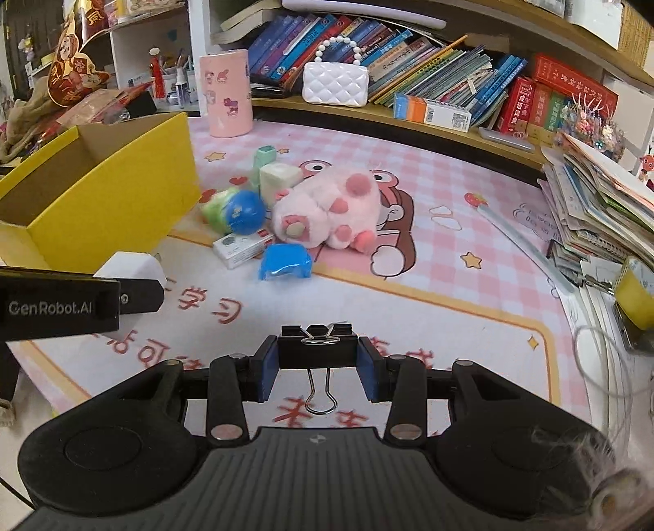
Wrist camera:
1. How far is the charger at (131, 264) away from the black binder clip at (317, 347)? Tell me briefly.
approx 4.8 in
2. In this photo, does the charger at (131, 264) lie less than 12 in from the point the shot was taken from? Write 1 for yes and 0 for no.
1
3. Which of the blue block at (284, 264) and the pale soap-like block at (278, 180) is at the front, depth-wise? Tell me briefly.
Looks like the blue block.
4. From this vantage point, how far off is the green tube at (264, 157)? Answer in a sentence.
Its depth is about 12.6 in.
5. Which one is closer to the lens, the spot at (211, 21) or the pink plush pig at (327, 208), in this image? Answer in a sentence.
I'd say the pink plush pig at (327, 208).
6. Depth estimate for the small white carton at (241, 247), please. Answer in a sentence.
It's 11.2 in away.
7. Need depth of the pink cylinder at (227, 94) from the camera. Answer in a sentence.
The pink cylinder at (227, 94) sits about 17.9 in away.
8. Where along the depth axis is the spot at (369, 139), counting from the camera? Tell me briefly.
20.3 in or so.
